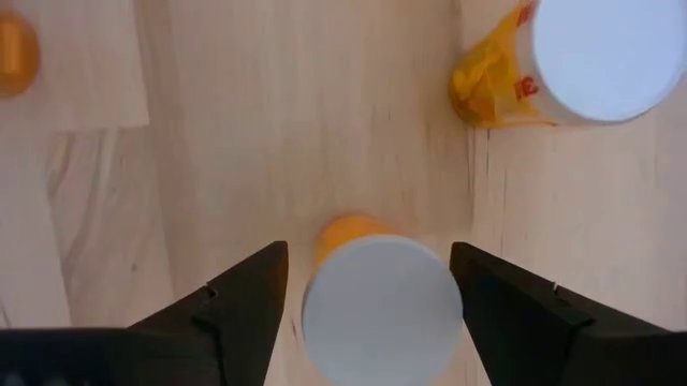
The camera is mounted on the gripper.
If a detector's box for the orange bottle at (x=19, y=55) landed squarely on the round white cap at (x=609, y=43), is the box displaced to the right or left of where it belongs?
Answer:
right
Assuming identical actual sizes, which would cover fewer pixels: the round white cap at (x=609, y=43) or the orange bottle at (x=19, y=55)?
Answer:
the orange bottle
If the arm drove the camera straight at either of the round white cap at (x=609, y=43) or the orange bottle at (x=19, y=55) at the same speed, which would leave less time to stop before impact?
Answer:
the round white cap
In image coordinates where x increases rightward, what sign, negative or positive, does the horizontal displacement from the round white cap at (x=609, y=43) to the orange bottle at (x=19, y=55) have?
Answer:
negative
